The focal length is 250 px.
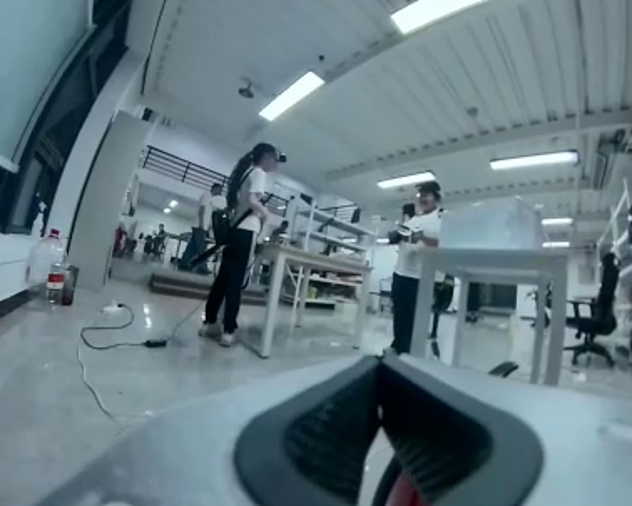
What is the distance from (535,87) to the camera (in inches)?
64.99

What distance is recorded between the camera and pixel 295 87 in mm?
2344

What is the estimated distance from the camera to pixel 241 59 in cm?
245.0

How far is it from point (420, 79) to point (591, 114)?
83.36 inches

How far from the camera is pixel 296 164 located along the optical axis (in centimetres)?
490.2

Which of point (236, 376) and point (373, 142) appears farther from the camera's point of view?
point (373, 142)

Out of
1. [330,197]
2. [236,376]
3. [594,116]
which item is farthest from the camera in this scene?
[330,197]

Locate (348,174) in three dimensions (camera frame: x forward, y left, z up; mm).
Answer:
(4528, -579, 1468)

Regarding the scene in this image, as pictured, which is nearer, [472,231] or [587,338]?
[472,231]

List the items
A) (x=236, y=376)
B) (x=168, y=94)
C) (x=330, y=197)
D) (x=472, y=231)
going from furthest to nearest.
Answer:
(x=330, y=197), (x=168, y=94), (x=236, y=376), (x=472, y=231)

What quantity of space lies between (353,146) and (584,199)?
4.469 m

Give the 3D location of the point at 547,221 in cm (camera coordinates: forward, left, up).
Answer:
(355.6, -440.3, 56.0)

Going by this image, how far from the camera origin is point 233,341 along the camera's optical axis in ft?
5.931

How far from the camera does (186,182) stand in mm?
4707

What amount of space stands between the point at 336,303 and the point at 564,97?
444.2 centimetres

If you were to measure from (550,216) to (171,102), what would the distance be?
710.8 cm

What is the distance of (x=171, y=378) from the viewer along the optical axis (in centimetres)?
106.3

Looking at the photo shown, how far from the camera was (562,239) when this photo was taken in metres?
3.472

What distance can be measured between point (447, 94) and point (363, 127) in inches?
51.52

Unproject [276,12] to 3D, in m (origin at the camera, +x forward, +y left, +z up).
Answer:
(1.780, 0.477, 2.178)

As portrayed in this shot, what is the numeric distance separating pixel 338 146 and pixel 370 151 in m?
0.536

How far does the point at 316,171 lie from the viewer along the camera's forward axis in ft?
16.433
